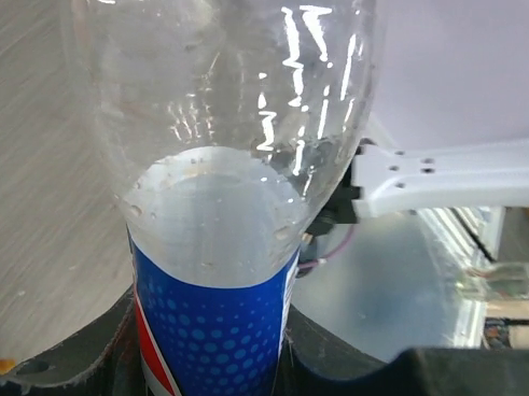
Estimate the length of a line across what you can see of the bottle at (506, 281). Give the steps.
Actual span ≈ 6.4 cm
Endpoints: (506, 262), (507, 299)
Span in pixels = √((507 − 506)² + (299 − 262)²) = 37 px
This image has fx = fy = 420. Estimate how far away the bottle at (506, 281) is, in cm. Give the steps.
Distance = focal length × actual span / span in pixels = 420 × 6.4 / 37 = 72.6 cm
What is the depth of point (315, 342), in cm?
8.8
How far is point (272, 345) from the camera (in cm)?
8.6
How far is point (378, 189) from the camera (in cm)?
40.3
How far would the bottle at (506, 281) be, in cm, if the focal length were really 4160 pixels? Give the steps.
Distance = focal length × actual span / span in pixels = 4160 × 6.4 / 37 = 719.6 cm
